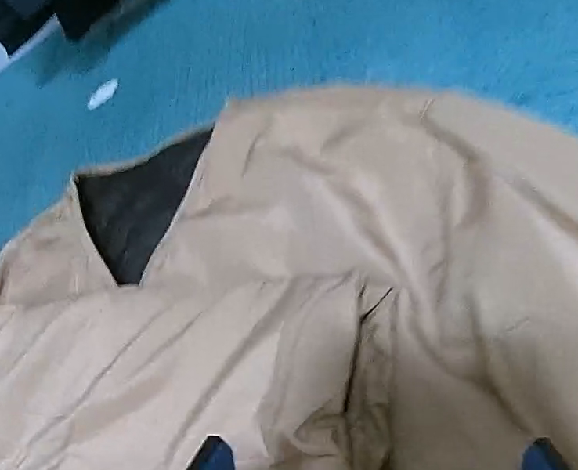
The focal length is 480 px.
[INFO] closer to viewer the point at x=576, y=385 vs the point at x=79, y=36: the point at x=576, y=385
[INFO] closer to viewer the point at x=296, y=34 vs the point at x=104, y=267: the point at x=104, y=267
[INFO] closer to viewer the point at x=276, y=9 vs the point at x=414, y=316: the point at x=414, y=316
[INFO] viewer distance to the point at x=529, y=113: 26.7 cm
